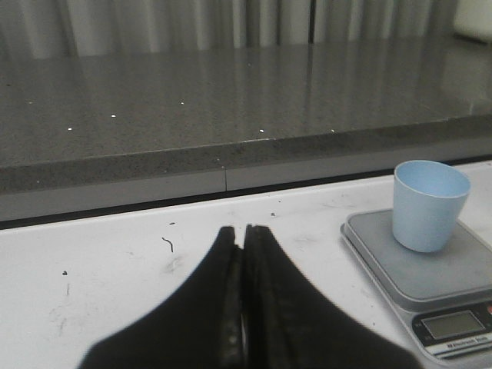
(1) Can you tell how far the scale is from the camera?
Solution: Roughly 0.392 metres
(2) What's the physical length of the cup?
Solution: Roughly 0.103 metres
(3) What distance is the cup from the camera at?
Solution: Roughly 0.384 metres
